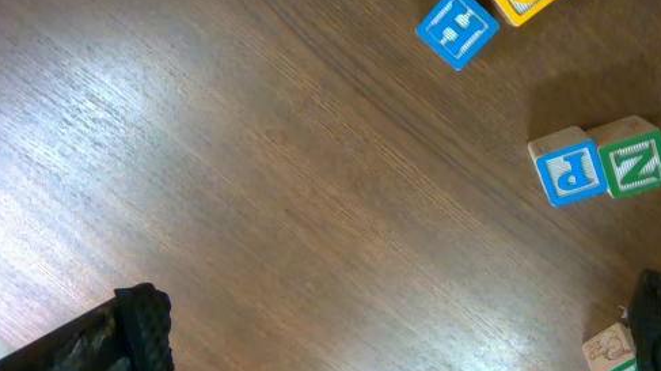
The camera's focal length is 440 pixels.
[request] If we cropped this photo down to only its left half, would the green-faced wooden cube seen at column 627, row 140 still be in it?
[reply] no
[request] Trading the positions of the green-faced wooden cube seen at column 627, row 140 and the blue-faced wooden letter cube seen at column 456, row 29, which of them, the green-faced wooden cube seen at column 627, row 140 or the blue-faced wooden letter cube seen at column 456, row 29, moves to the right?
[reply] the blue-faced wooden letter cube
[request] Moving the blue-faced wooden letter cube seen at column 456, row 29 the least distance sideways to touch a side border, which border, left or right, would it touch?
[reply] right
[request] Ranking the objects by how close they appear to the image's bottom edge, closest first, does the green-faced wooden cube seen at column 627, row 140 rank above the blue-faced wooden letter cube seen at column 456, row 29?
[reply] yes
